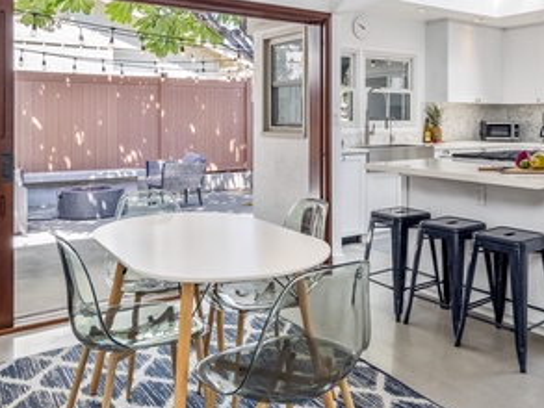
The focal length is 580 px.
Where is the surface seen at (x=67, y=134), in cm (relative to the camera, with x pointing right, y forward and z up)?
(-347, 1047, 124)

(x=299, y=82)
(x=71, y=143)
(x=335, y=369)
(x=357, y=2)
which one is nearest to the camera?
(x=335, y=369)

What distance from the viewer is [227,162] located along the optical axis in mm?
12064

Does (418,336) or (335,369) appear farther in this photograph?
(418,336)

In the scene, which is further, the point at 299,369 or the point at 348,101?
the point at 348,101

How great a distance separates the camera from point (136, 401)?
2.76 m

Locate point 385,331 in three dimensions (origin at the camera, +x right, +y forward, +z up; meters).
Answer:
(0.70, 3.50, -0.76)

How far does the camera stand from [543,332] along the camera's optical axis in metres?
3.22

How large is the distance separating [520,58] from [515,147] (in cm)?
113

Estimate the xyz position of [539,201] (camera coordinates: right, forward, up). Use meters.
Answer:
(1.51, 3.10, 0.01)

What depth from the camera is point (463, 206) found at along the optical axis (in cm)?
361

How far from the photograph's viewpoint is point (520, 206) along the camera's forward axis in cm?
322

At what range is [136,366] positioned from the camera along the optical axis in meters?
3.16

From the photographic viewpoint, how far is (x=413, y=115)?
678 cm

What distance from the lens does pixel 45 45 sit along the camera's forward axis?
32.5ft

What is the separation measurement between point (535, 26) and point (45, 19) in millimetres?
5592

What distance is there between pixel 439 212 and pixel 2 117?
2.76 metres

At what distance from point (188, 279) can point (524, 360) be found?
1891 mm

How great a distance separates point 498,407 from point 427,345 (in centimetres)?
73

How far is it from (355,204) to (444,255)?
7.47 ft

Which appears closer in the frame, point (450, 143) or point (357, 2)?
point (357, 2)

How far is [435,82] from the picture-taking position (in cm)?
668

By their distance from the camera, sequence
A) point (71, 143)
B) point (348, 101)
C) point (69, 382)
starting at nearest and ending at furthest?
1. point (69, 382)
2. point (348, 101)
3. point (71, 143)
